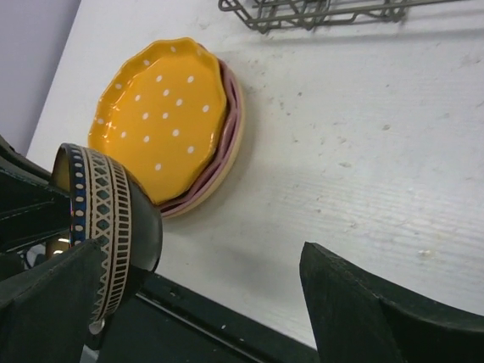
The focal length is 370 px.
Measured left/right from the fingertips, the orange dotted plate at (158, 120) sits 5.0 centimeters left.
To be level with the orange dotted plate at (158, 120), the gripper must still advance 25.1 centimeters.
